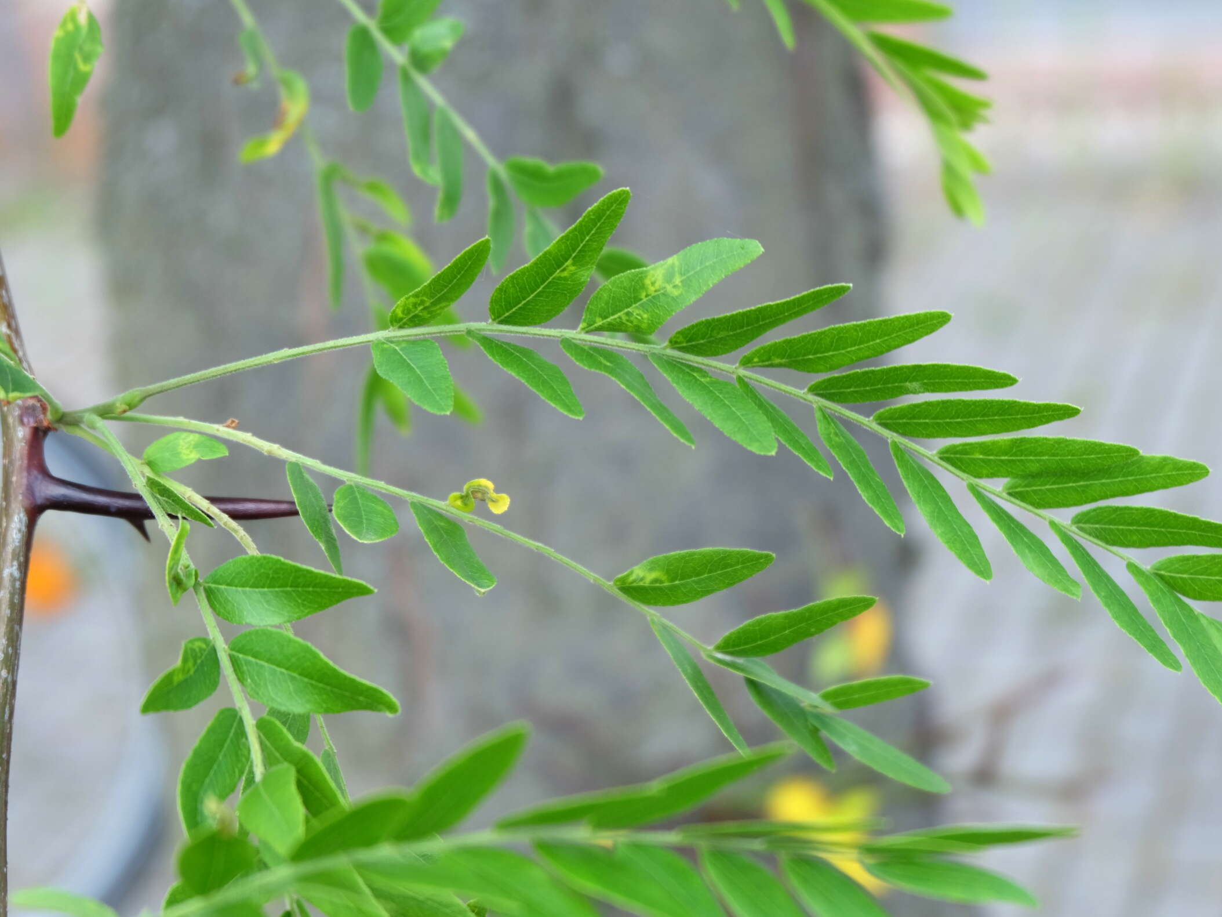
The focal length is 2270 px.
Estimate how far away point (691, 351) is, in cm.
31.5
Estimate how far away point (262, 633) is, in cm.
29.3
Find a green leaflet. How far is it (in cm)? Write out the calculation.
Pixel: (906, 383)
Edge pixels: (807, 388), (1017, 377)
Size in the image = √((1017 - 807)² + (388 - 377)²) = 210 px
Physical size ≈ 2.9 cm
Distance = focal length × physical size / size in the image = 2270 × 2.9 / 210 = 31.3 cm
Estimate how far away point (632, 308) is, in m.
0.308
